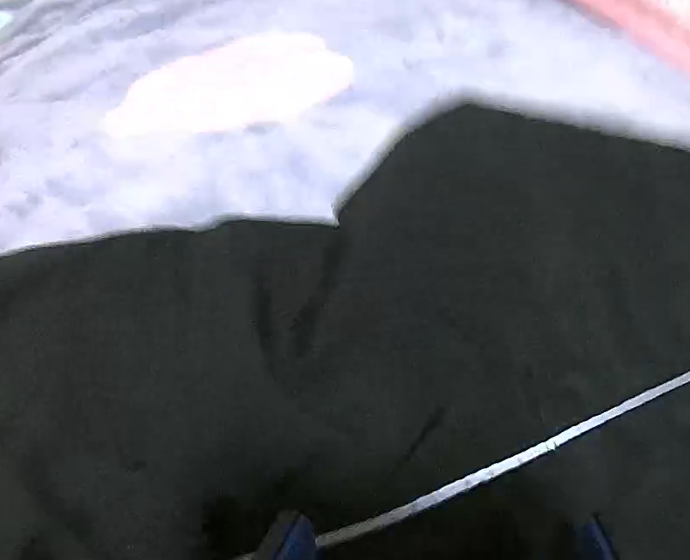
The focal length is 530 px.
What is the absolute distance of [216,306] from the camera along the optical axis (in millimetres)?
168

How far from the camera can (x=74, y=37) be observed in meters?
0.425

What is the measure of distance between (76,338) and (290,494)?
0.093 meters

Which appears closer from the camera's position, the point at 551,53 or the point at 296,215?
the point at 296,215

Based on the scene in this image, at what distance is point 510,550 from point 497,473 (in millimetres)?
21

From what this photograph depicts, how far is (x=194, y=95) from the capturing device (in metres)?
0.310

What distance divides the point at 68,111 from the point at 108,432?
278 millimetres

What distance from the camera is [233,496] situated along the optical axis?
0.120 metres

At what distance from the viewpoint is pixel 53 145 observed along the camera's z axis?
28.6 cm

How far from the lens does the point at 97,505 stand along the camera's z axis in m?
0.119

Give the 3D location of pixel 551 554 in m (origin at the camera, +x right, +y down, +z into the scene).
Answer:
(0.050, 0.068, 0.112)

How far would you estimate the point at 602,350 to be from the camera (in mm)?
149

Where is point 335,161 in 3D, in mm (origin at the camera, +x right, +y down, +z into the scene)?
(-6, -57, 251)

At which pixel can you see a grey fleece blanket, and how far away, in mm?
(309, 78), 314 mm

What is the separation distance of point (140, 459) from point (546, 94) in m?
0.297

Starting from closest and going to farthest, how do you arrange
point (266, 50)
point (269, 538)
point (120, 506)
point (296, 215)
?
1. point (269, 538)
2. point (120, 506)
3. point (296, 215)
4. point (266, 50)

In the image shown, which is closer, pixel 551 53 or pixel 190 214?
pixel 190 214

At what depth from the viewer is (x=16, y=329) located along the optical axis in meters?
0.166

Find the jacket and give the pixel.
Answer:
[549, 309]
